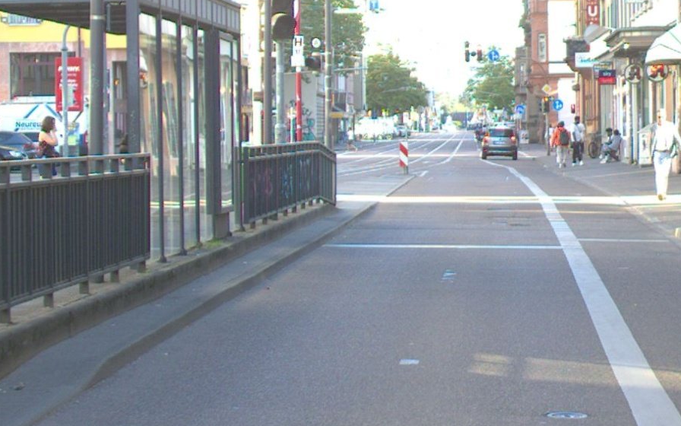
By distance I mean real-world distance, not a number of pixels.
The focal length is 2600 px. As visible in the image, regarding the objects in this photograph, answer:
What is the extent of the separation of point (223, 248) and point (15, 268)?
34.2 ft

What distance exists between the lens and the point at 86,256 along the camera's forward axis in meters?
17.1

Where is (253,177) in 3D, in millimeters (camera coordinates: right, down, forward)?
(-904, -363, 27260)

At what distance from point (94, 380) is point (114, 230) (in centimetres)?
359

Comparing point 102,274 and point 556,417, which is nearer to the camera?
point 556,417

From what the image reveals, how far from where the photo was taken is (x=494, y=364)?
1661 cm

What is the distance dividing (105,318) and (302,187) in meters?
15.5

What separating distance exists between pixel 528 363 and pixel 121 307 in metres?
2.86

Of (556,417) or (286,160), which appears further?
(286,160)

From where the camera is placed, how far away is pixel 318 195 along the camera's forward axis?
115 feet

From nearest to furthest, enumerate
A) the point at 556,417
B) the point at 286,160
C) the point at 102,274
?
the point at 556,417 < the point at 102,274 < the point at 286,160

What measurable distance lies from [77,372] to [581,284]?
930 cm

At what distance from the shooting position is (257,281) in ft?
76.5

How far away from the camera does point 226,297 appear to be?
21121mm

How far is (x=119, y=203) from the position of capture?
18.5 meters

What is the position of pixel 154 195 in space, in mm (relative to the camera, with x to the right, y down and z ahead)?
(-1437, -135, 20311)

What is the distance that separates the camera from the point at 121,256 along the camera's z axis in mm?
18580

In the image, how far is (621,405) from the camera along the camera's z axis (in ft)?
46.8

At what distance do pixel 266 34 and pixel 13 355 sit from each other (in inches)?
601

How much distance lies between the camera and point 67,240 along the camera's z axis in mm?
16514

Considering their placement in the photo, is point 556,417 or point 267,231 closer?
point 556,417

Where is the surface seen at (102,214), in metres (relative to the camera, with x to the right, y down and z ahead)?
(-1.61, 0.01, 17.81)

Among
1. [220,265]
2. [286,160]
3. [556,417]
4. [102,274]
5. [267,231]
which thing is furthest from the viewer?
[286,160]
